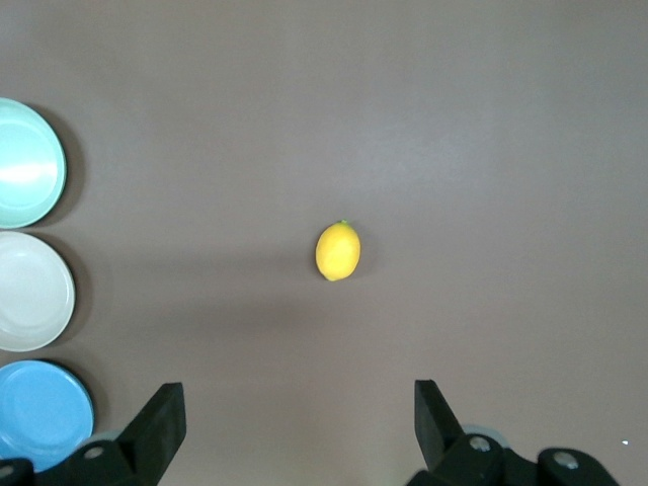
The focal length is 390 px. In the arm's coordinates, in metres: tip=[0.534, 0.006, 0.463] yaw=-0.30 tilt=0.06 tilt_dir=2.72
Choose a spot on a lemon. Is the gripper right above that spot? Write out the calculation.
Lemon: at (338, 245)
Where the gripper would land: (333, 254)
Offset right in the picture: about 0.007 m
Offset up in the picture: about 0.014 m
Picture right, in the arm's axes = (cos(yaw), sin(yaw)) = (cos(-0.30), sin(-0.30)) = (0.955, -0.296)
Picture up, in the arm's axes = (-sin(yaw), cos(yaw)) = (0.296, 0.955)
Move = offset right * picture right + offset up * picture up = 0.007 * (0.955, -0.296) + 0.014 * (0.296, 0.955) = (0.011, 0.011) m
Target = tip + move = (0.534, 0.006) + (0.011, 0.011) = (0.545, 0.017) m
Length of the move = sqrt(0.011^2 + 0.011^2) = 0.016 m
Lined up (within 0.02 m)? 0.016 < 0.02, so yes
